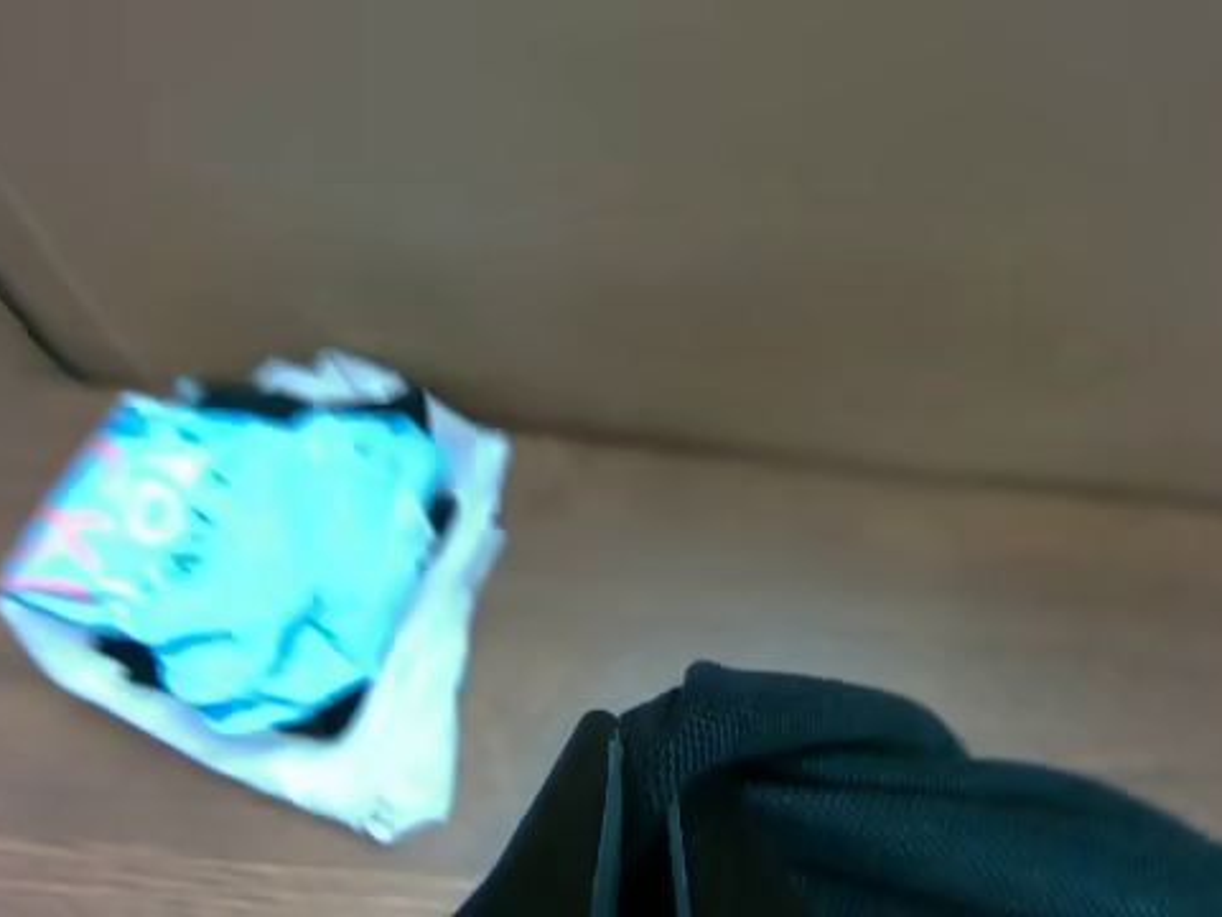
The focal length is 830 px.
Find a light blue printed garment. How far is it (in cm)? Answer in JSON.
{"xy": [227, 543], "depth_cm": 48.9}
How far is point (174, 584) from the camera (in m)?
0.480
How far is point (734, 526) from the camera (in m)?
0.736
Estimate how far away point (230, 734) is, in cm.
53.9
